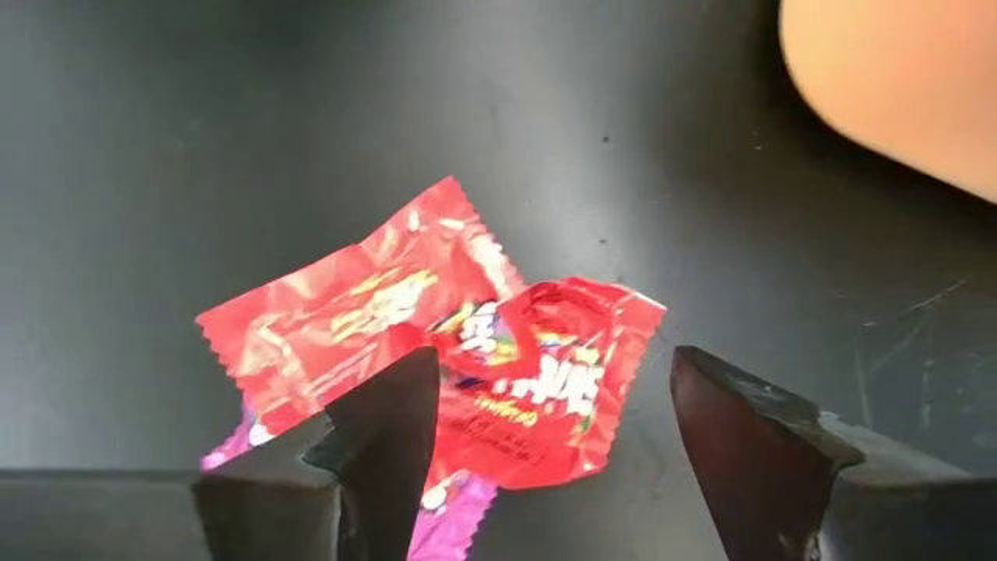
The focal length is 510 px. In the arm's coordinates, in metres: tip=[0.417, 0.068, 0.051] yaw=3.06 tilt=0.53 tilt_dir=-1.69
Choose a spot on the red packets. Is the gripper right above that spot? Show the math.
Red packets: pixel (469, 366)
Spot straight below the gripper: (541, 370)
Gap right in the image: about -0.020 m
Gap up in the image: about 0.001 m
Image right, in the arm's axes = (cos(yaw), sin(yaw)) = (cos(3.06), sin(3.06)) = (-0.997, 0.082)
Image up, in the arm's axes = (-sin(yaw), cos(yaw)) = (-0.082, -0.997)
Move = gap right * image right + gap up * image up = -0.020 * (-0.997, 0.082) + 0.001 * (-0.082, -0.997) = (0.020, -0.003) m
Goal = tip + move = (0.417, 0.068) + (0.020, -0.003) = (0.437, 0.065) m
Length of the move = sqrt(0.020^2 + (-0.003)^2) = 0.02022 m
Lined up (within 0.02 m)? 0.02022 >= 0.02, so no
